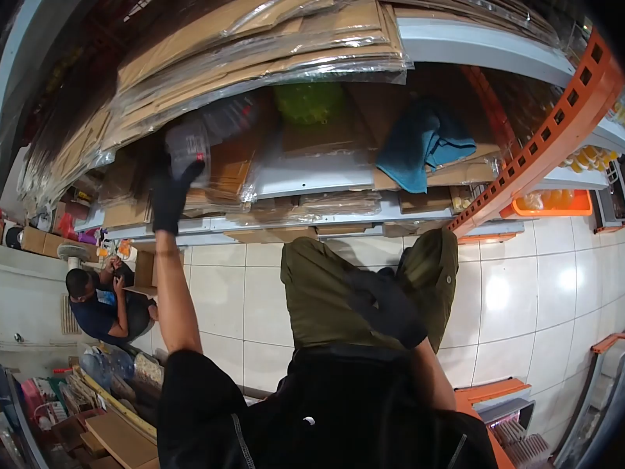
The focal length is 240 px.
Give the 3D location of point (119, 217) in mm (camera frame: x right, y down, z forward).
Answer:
(-665, -61, 635)

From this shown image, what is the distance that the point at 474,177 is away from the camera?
1.293 feet

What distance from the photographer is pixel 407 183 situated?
398mm

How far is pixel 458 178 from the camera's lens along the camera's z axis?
1.316 feet

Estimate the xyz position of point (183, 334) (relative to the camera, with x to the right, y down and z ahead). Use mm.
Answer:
(-224, 176, 350)

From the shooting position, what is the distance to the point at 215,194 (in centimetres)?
54.1

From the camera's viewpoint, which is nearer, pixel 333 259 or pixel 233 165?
pixel 233 165

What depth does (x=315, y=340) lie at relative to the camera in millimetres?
529

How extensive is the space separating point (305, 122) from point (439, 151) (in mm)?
293

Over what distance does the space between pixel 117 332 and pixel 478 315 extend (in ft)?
6.972

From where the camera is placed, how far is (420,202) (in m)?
0.617

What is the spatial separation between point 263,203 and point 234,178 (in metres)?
0.222

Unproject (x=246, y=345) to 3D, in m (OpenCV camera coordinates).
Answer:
(-0.341, 0.592, 1.148)

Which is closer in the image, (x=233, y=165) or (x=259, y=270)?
(x=233, y=165)

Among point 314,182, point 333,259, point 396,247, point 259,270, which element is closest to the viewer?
point 314,182

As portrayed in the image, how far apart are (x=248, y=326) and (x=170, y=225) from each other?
96.1cm

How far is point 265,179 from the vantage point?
0.540 m

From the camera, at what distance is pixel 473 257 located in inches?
37.51

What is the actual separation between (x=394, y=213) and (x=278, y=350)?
2.818 feet

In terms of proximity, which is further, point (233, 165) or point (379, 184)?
point (233, 165)

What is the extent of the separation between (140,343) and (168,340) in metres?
1.943

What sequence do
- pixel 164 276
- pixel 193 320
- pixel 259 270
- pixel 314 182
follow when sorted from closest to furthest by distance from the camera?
pixel 164 276
pixel 193 320
pixel 314 182
pixel 259 270

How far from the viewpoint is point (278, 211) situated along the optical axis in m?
0.756
